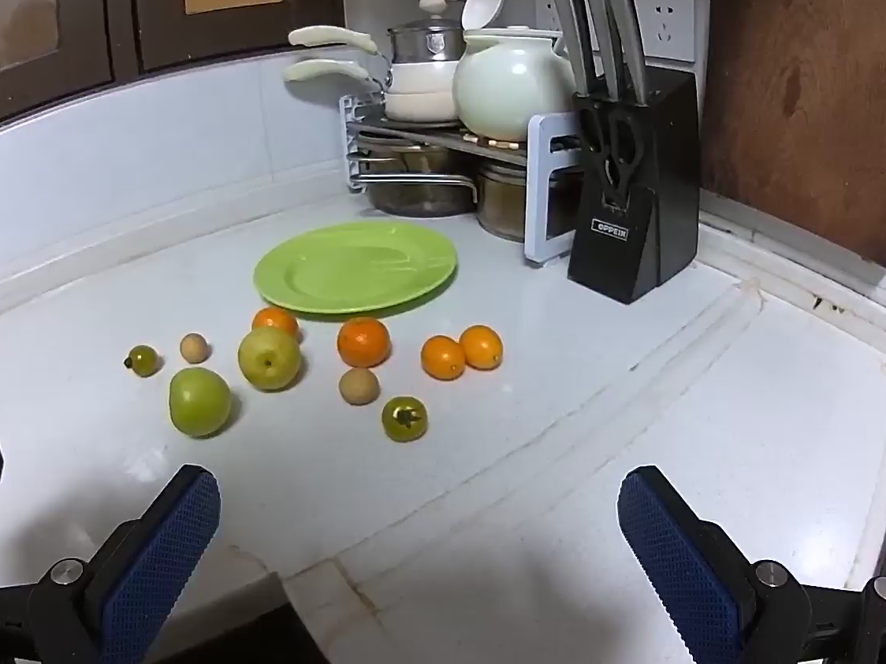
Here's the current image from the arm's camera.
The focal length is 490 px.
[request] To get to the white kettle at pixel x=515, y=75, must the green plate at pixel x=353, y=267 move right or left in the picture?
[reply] right
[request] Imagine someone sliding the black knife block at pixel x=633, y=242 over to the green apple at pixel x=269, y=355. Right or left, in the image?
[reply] left
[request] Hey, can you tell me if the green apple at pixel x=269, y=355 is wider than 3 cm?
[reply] yes
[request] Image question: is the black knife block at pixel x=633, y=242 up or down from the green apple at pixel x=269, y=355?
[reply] up
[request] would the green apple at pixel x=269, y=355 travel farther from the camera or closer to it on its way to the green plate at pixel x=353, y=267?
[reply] farther
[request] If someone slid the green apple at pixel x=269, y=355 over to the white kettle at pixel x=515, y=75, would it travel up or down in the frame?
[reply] up
